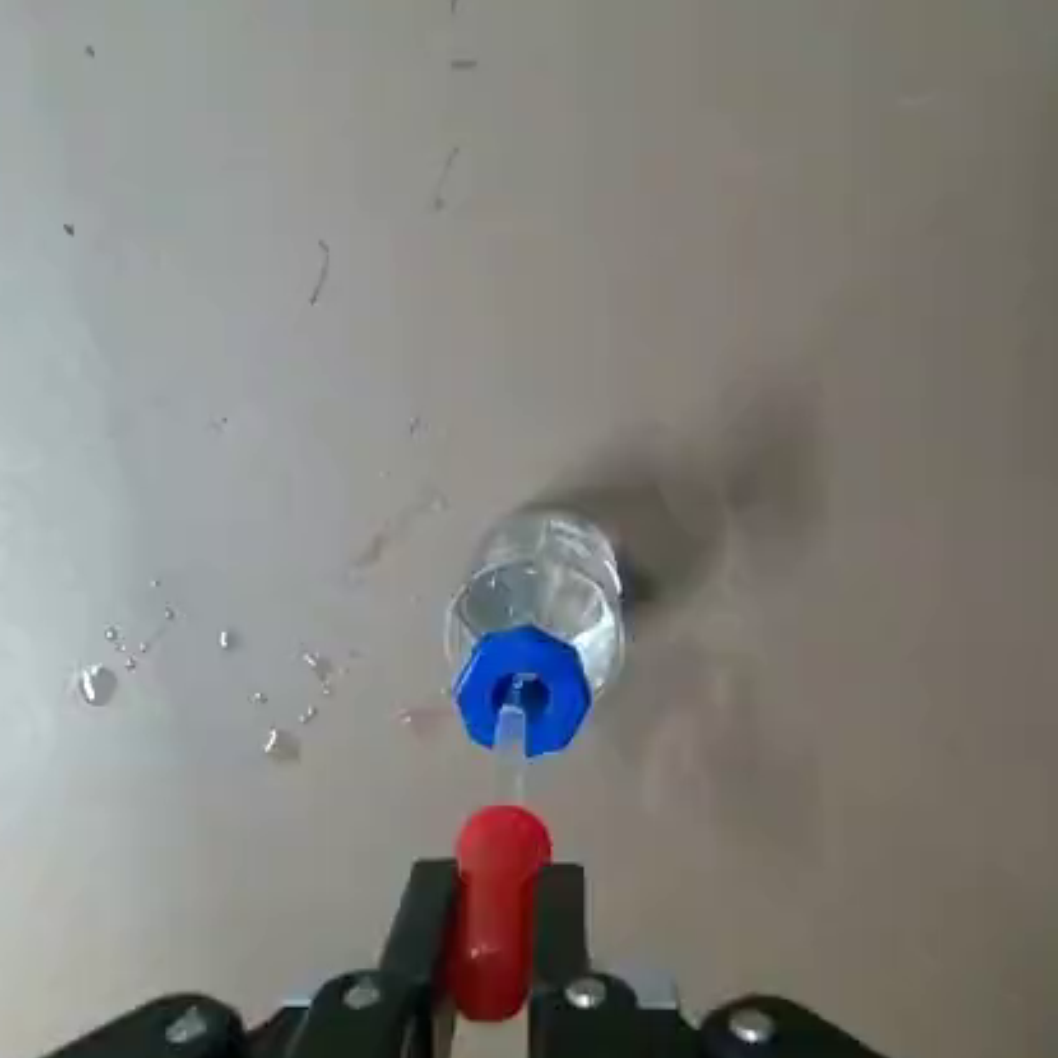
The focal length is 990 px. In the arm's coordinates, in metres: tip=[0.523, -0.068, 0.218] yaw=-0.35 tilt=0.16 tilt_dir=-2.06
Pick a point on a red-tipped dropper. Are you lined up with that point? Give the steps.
Red-tipped dropper: pixel (495, 908)
Where the gripper would land: (534, 658)
Gap right in the image ≈ 0.001 m
Gap up in the image ≈ 0.010 m, after correcting for the viewing angle (in raw pixels, the point is below the landing spot)
Image right, in the arm's axes = (cos(yaw), sin(yaw)) = (cos(-0.35), sin(-0.35)) = (0.939, -0.343)
Image up, in the arm's axes = (-sin(yaw), cos(yaw)) = (0.343, 0.939)
Move = gap right × image right + gap up × image up = 0.001 × (0.939, -0.343) + 0.010 × (0.343, 0.939) = (0.004, 0.009) m
New position = tip + move = (0.523, -0.068) + (0.004, 0.009) = (0.527, -0.059) m
Length of the move = √(0.004² + 0.009²) = 0.010 m
Lined up (within 0.02 m)? 0.010 < 0.02, so yes
